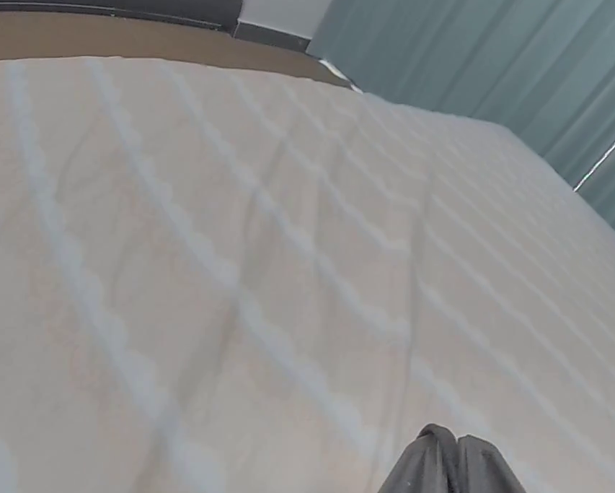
The distance between the lens and pixel (x=341, y=139) is 0.455 m.
From where the picture was taken, pixel (x=543, y=411) is about 0.251 m away.
Relative to the camera, pixel (x=288, y=308) sits at a depth of 0.248 m.
When pixel (x=561, y=459) and pixel (x=138, y=133) are compared by distance to the camera, the closer is pixel (x=561, y=459).
The depth at pixel (x=174, y=139) is 0.324 m.
From the viewpoint of this photo, pixel (x=522, y=115) is 1.339 m away.
distance from pixel (x=341, y=139) to pixel (x=138, y=133) is roughly 0.234 m
